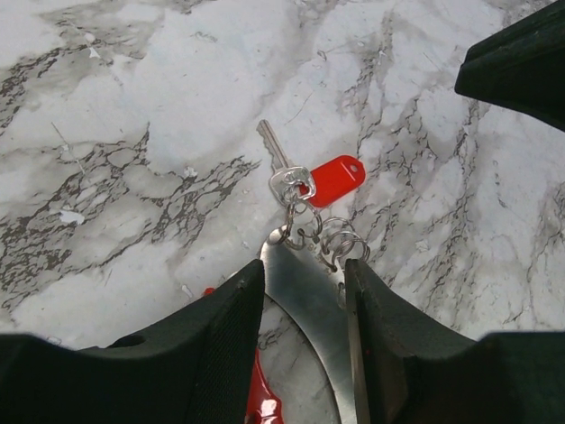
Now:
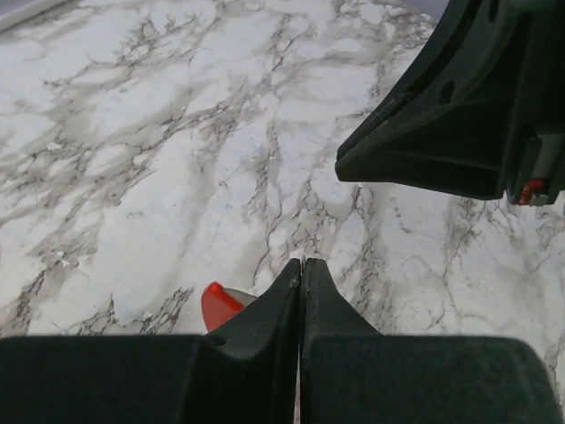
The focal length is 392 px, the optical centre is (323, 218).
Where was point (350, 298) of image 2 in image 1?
[433, 254]
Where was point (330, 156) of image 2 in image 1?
[443, 83]
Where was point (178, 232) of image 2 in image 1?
[256, 85]
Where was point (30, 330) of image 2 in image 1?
[15, 121]
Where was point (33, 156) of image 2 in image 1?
out of view
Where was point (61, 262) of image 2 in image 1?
[88, 49]
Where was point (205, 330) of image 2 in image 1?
[264, 221]
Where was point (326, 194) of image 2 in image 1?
[431, 123]
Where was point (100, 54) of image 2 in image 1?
out of view
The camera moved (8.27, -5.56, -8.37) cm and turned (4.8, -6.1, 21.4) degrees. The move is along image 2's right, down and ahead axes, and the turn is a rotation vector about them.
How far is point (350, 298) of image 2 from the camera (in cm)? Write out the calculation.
Match in image 1: (433, 254)
Lens distortion: small
Corrected for the turn = (433, 254) rotated by (-4.8, 6.1, -21.4) degrees = (492, 236)
Parallax in x = 492 − 350 = 142 px
Pixels from centre = 492 − 323 = 169 px
Depth = (focal length × move right − pixels from centre × move ahead) ÷ parallax = (392 × 8.27 − 169 × (-8.37)) ÷ 142 = (3241.84 − (-1414.53)) ÷ 142 = 4656.37 ÷ 142 = 32.8 cm
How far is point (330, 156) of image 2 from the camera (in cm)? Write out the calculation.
Match in image 1: (443, 83)
Lens distortion: small
Corrected for the turn = (443, 83) rotated by (-4.8, 6.1, -21.4) degrees = (432, 73)
Parallax in x = 432 − 330 = 102 px
Pixels from centre = 432 − 323 = 109 px
Depth = (focal length × move right − pixels from centre × move ahead) ÷ parallax = (392 × 8.27 − 109 × (-8.37)) ÷ 102 = (3241.84 − (-912.33)) ÷ 102 = 4154.17 ÷ 102 = 40.7 cm
